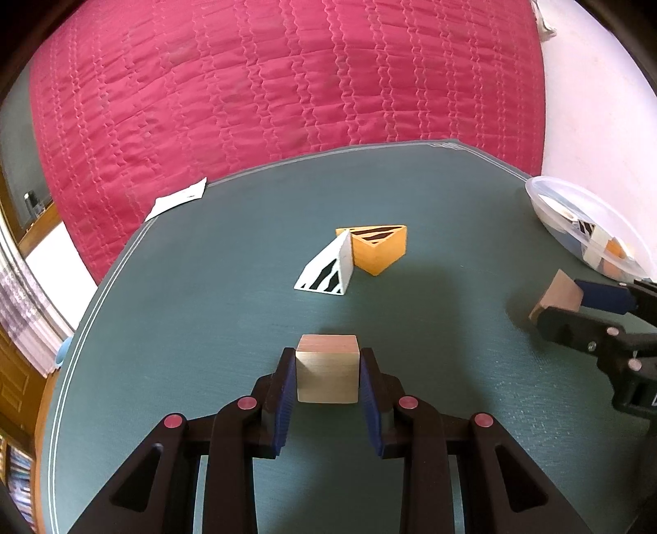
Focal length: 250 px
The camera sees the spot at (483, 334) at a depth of 5.7 in.
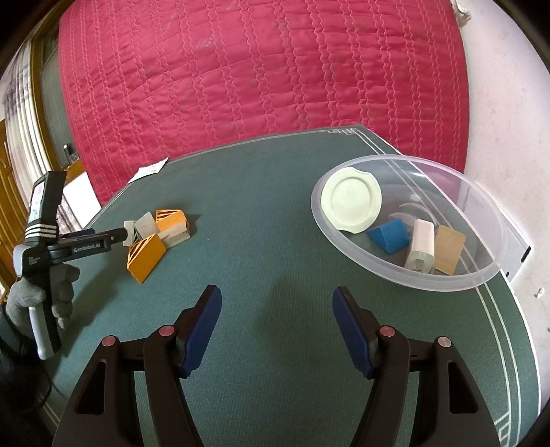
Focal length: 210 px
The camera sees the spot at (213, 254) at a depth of 8.9 in.
